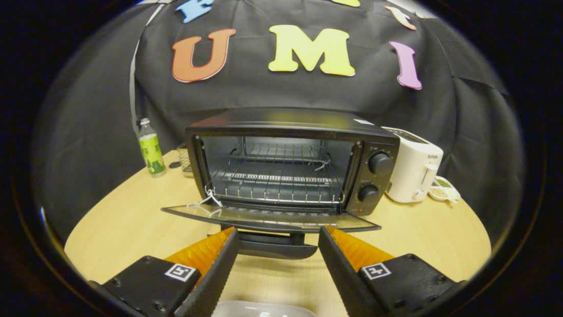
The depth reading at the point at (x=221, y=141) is 33.8 cm.
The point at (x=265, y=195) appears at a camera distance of 31.1 cm.
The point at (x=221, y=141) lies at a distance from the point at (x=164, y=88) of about 55.7 cm.
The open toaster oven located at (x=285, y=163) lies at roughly 44.5 cm from the camera.
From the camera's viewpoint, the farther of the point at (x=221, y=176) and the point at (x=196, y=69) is the point at (x=196, y=69).
